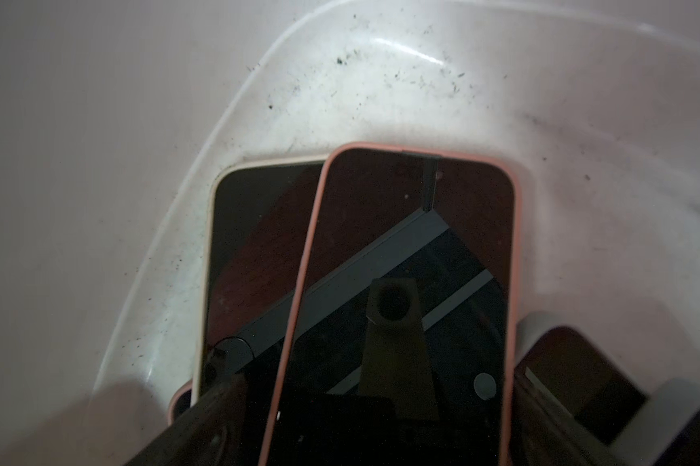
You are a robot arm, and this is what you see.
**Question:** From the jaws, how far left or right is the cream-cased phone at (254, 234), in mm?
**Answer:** left: 50 mm

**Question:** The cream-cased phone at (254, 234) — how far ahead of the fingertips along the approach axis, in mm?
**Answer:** 44 mm

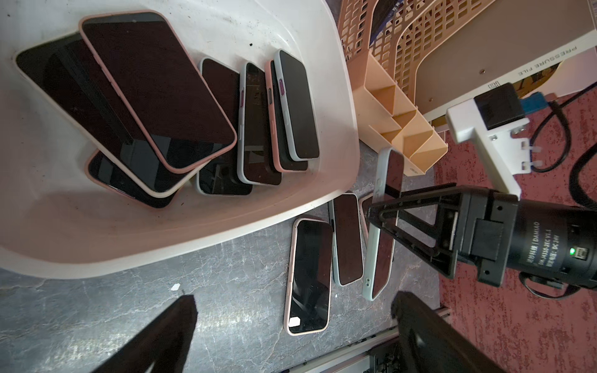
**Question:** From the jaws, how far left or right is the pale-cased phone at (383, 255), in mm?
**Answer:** right: 94 mm

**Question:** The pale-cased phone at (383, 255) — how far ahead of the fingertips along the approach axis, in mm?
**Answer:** 107 mm

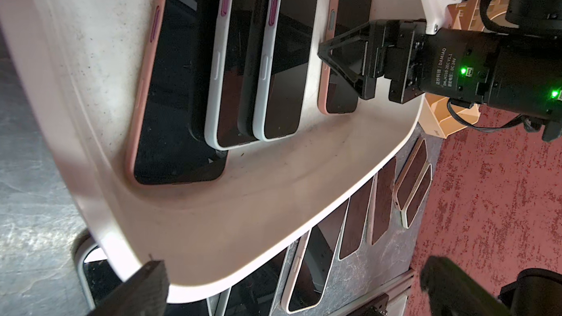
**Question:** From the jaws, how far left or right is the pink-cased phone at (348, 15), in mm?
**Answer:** right: 59 mm

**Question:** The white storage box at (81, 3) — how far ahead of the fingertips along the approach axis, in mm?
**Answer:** 95 mm

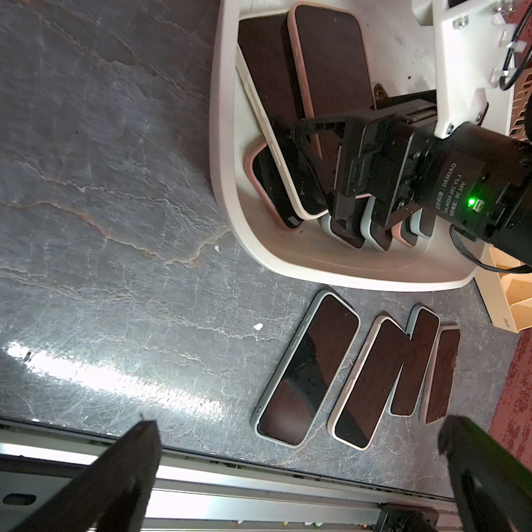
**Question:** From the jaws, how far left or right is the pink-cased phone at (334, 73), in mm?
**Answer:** right: 28 mm

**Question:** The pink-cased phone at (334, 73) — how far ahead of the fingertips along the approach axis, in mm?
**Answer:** 234 mm

